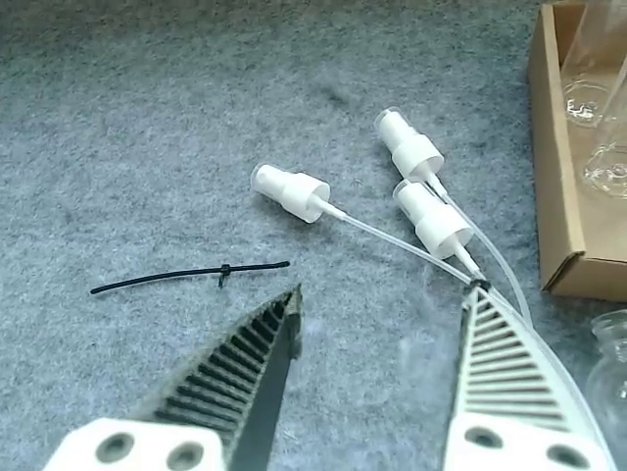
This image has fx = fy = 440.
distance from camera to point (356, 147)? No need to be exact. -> roughly 26 cm
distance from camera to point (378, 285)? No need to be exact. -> roughly 22 cm
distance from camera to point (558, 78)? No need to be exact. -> roughly 21 cm
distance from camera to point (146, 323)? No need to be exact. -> roughly 23 cm
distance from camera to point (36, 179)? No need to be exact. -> roughly 29 cm
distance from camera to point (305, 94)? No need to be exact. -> roughly 29 cm
